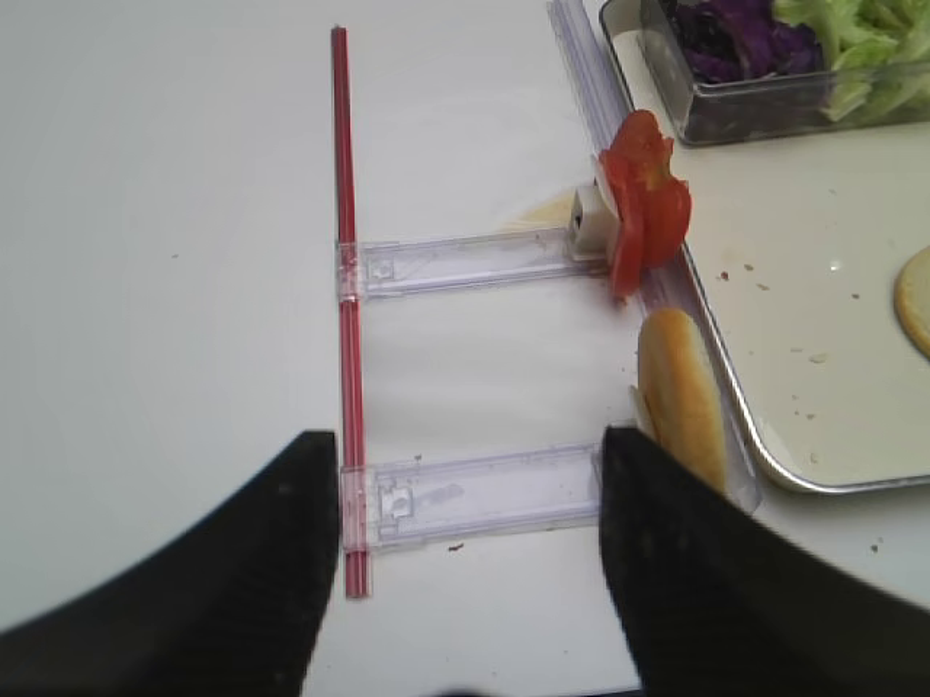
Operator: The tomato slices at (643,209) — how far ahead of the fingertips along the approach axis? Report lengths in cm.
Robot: 26 centimeters.
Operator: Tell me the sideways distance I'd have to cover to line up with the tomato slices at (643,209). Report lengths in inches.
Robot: 4 inches right.
